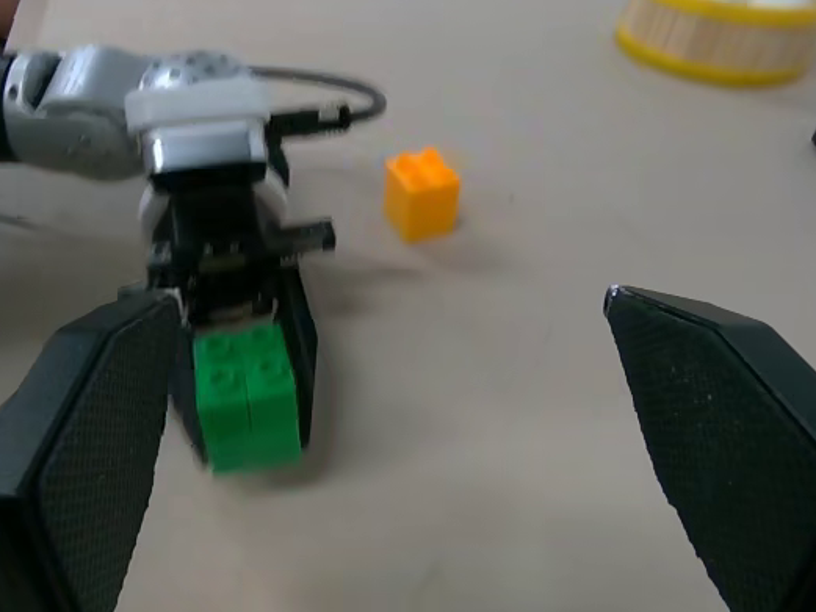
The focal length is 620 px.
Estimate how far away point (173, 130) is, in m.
0.236
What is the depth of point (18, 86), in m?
0.275
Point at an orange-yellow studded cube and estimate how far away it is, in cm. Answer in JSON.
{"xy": [422, 182], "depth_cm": 33.1}
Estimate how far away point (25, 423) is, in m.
0.062
